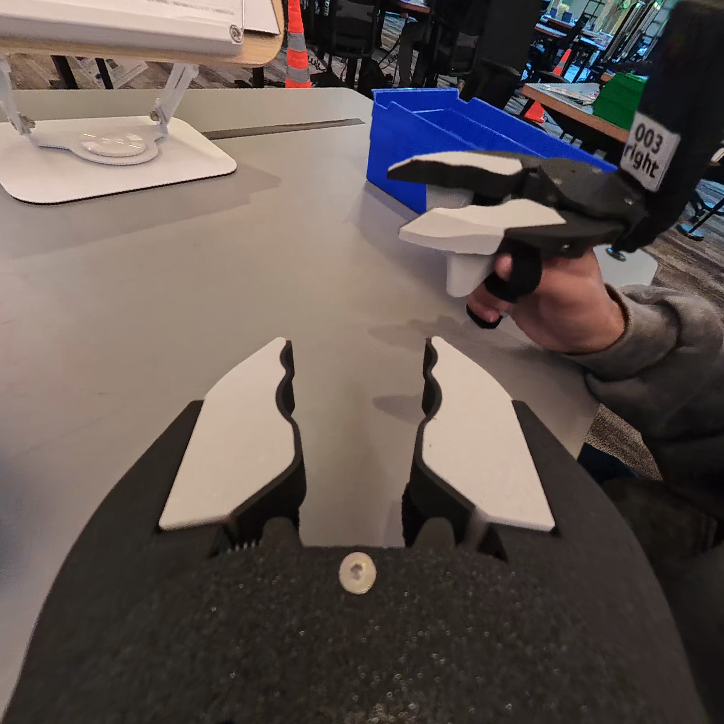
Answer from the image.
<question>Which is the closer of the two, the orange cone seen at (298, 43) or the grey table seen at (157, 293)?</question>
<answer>The grey table</answer>
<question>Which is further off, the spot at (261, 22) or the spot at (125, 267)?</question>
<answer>The spot at (261, 22)</answer>
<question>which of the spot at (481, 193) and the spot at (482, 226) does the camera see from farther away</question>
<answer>The spot at (481, 193)</answer>
